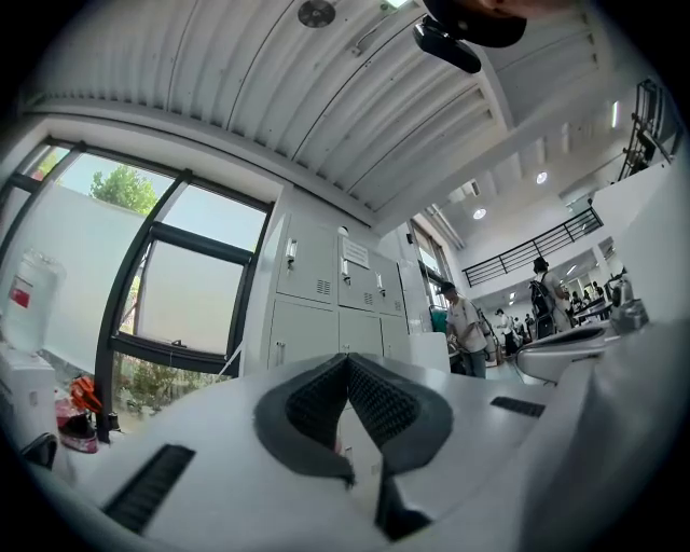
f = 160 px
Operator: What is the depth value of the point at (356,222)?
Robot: The depth is 194 centimetres.
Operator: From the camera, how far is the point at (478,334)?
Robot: Somewhere near 152 centimetres.
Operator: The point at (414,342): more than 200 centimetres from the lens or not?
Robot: No.
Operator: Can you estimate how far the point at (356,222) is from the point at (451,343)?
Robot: 178 centimetres or so.
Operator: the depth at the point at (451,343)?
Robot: Maybe 154 centimetres.
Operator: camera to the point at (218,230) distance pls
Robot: Roughly 117 centimetres from the viewpoint.
